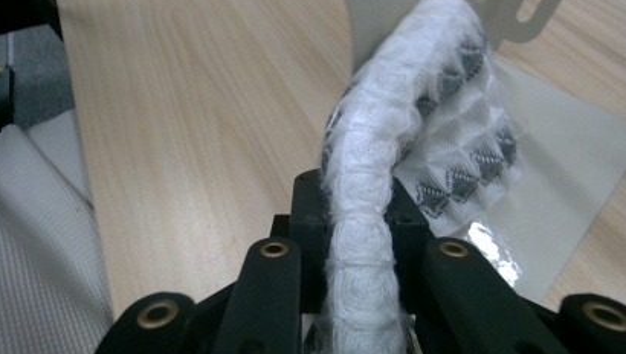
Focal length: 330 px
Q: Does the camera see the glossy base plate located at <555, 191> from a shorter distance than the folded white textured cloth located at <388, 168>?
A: nope
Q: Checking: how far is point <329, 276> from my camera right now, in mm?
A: approximately 70 mm
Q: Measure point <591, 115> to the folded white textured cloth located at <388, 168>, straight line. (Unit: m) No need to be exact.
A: approximately 0.14 m
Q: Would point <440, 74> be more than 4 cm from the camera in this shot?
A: yep
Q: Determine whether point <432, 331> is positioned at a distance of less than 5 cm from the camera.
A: nope
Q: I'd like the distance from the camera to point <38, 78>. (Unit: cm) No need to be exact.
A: approximately 119 cm
